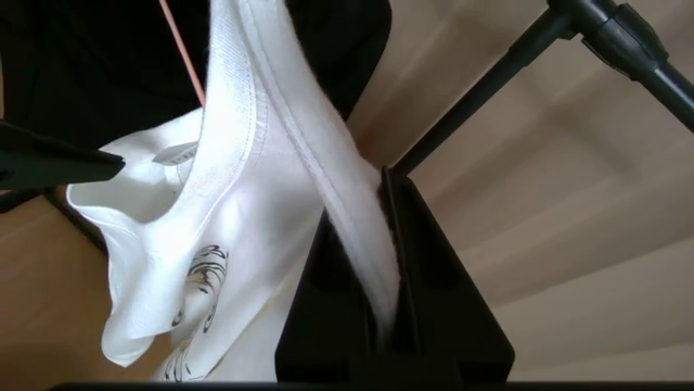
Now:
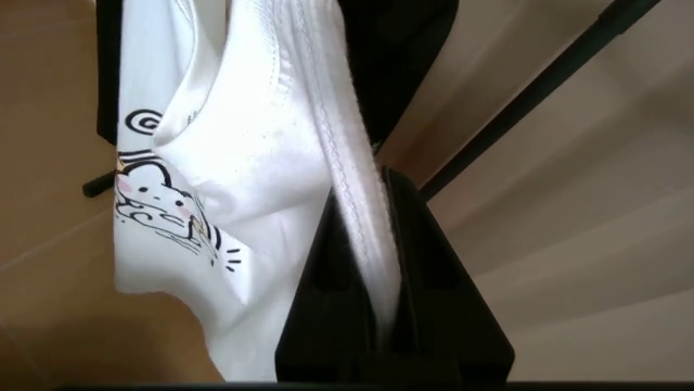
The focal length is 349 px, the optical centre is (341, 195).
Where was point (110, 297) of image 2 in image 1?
[30, 323]
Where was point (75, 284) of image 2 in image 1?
out of view
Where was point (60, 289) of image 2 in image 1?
out of view
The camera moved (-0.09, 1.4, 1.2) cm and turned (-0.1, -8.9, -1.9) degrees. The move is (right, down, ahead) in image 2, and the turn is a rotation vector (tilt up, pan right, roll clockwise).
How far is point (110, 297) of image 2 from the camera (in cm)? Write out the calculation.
Match in image 1: (30, 323)
Lens distortion: small
With the camera's turn undone = (30, 323) rotated by (0.1, 8.9, 1.9) degrees = (113, 300)
Disparity in x = 113 − 110 = 3 px, too small to triangulate
Depth ≈ 99.1 cm
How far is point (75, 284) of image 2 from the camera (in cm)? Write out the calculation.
Match in image 1: out of view, so can't triangulate
Depth ≈ 97.6 cm
